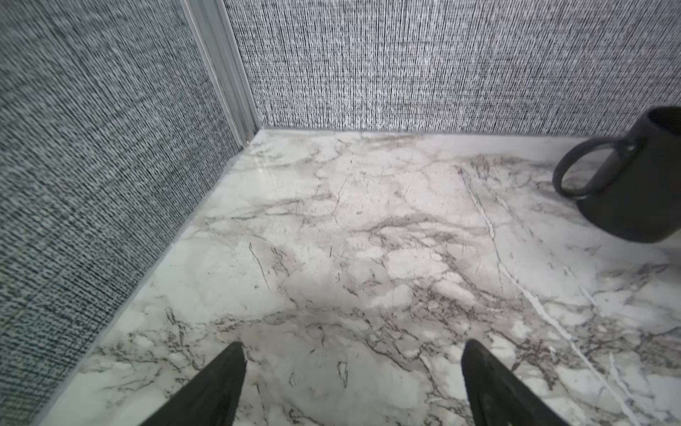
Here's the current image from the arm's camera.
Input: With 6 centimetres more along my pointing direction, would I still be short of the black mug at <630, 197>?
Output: Yes.
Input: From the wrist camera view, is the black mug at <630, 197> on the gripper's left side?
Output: No.
